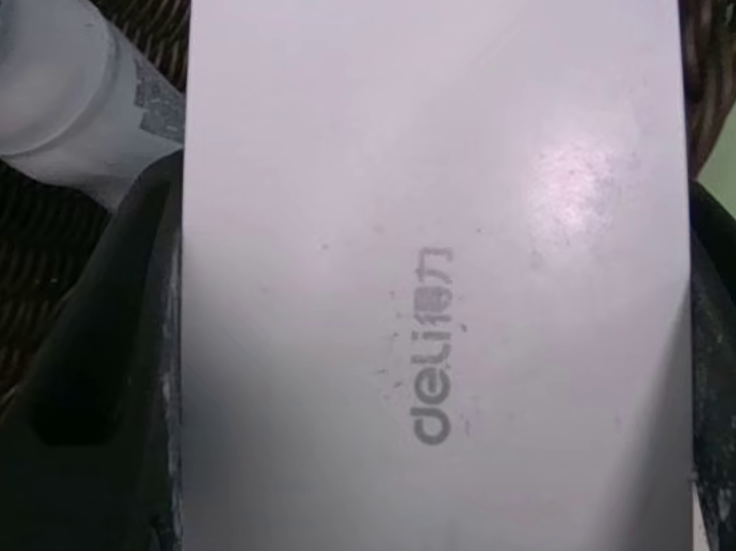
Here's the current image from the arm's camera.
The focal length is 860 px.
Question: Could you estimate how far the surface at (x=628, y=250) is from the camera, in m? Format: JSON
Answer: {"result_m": 0.109}

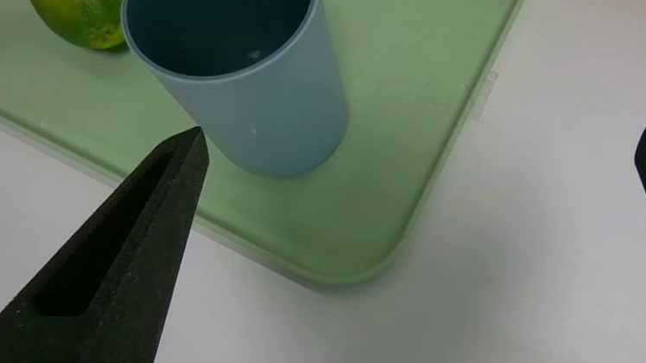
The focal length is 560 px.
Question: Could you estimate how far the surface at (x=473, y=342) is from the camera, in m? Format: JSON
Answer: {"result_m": 0.245}

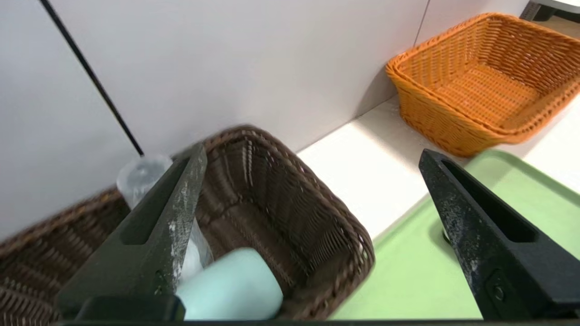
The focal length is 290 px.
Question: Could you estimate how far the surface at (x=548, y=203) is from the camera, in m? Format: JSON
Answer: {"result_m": 0.363}

